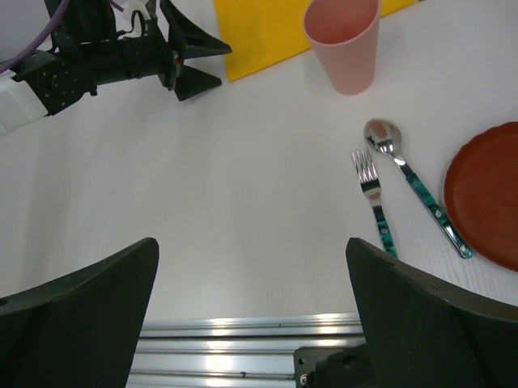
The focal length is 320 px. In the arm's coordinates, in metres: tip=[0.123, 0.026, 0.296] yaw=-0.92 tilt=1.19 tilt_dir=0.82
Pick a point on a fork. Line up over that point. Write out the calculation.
Fork: at (362, 158)
Spot straight below the gripper: (340, 272)
Offset right in the picture ≈ 0.040 m
Offset up in the picture ≈ 0.152 m
Picture right, in the arm's axes = (cos(yaw), sin(yaw)) = (cos(-0.92), sin(-0.92)) = (0.606, -0.796)
Picture up, in the arm's axes = (-sin(yaw), cos(yaw)) = (0.796, 0.606)
Move = offset right × picture right + offset up × picture up = 0.040 × (0.606, -0.796) + 0.152 × (0.796, 0.606) = (0.145, 0.060) m
Goal = tip + move = (0.123, 0.026) + (0.145, 0.060) = (0.268, 0.086) m
Length of the move = √(0.145² + 0.060²) = 0.157 m
Lined up already (within 0.02 m)? 0.157 ≥ 0.02, so no
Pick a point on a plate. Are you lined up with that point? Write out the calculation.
Plate: at (481, 183)
Spot straight below the gripper: (340, 272)
Offset right in the picture ≈ 0.170 m
Offset up in the picture ≈ 0.096 m
Picture right, in the arm's axes = (cos(yaw), sin(yaw)) = (cos(-0.92), sin(-0.92)) = (0.606, -0.796)
Picture up, in the arm's axes = (-sin(yaw), cos(yaw)) = (0.796, 0.606)
Move = offset right × picture right + offset up × picture up = 0.170 × (0.606, -0.796) + 0.096 × (0.796, 0.606) = (0.179, -0.077) m
Goal = tip + move = (0.123, 0.026) + (0.179, -0.077) = (0.302, -0.051) m
Length of the move = √(0.179² + (-0.077)²) = 0.195 m
Lined up (within 0.02 m)? 0.195 ≥ 0.02, so no
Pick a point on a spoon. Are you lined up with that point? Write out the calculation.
Spoon: at (382, 133)
Spot straight below the gripper: (340, 272)
Offset right in the picture ≈ 0.069 m
Offset up in the picture ≈ 0.178 m
Picture right, in the arm's axes = (cos(yaw), sin(yaw)) = (cos(-0.92), sin(-0.92)) = (0.606, -0.796)
Picture up, in the arm's axes = (-sin(yaw), cos(yaw)) = (0.796, 0.606)
Move = offset right × picture right + offset up × picture up = 0.069 × (0.606, -0.796) + 0.178 × (0.796, 0.606) = (0.184, 0.053) m
Goal = tip + move = (0.123, 0.026) + (0.184, 0.053) = (0.307, 0.079) m
Length of the move = √(0.184² + 0.053²) = 0.191 m
Lined up (within 0.02 m)? 0.191 ≥ 0.02, so no
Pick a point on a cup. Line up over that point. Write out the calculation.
Cup: at (341, 27)
Spot straight below the gripper: (340, 272)
Offset right in the picture ≈ 0.035 m
Offset up in the picture ≈ 0.304 m
Picture right, in the arm's axes = (cos(yaw), sin(yaw)) = (cos(-0.92), sin(-0.92)) = (0.606, -0.796)
Picture up, in the arm's axes = (-sin(yaw), cos(yaw)) = (0.796, 0.606)
Move = offset right × picture right + offset up × picture up = 0.035 × (0.606, -0.796) + 0.304 × (0.796, 0.606) = (0.263, 0.156) m
Goal = tip + move = (0.123, 0.026) + (0.263, 0.156) = (0.386, 0.182) m
Length of the move = √(0.263² + 0.156²) = 0.306 m
Lined up already (within 0.02 m)? 0.306 ≥ 0.02, so no
